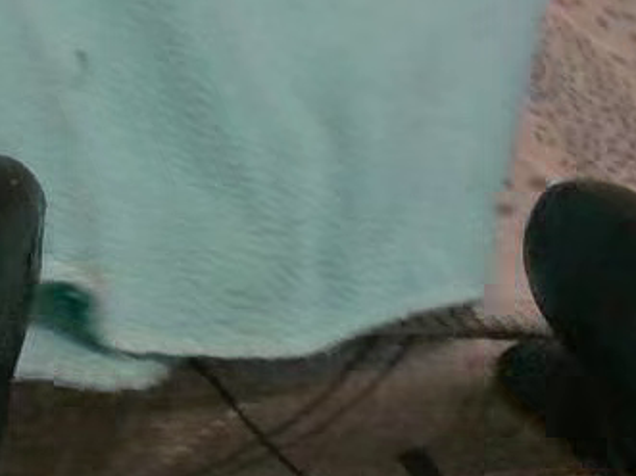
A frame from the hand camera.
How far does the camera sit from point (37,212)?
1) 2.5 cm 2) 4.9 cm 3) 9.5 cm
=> 3) 9.5 cm
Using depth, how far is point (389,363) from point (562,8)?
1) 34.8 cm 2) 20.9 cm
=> 2) 20.9 cm
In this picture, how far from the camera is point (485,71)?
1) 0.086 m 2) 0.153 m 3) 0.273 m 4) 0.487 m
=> 3) 0.273 m
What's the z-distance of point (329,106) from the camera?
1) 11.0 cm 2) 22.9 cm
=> 2) 22.9 cm
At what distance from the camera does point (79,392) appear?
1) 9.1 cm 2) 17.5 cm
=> 2) 17.5 cm
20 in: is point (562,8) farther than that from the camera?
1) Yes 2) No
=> 2) No
